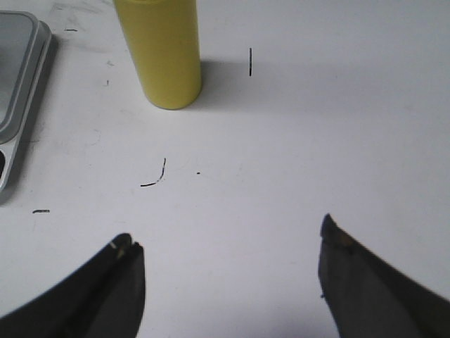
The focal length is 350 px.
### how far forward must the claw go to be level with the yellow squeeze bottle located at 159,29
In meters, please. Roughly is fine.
0.18 meters

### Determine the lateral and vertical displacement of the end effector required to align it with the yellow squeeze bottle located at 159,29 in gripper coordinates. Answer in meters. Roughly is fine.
0.05 meters left, 0.07 meters up

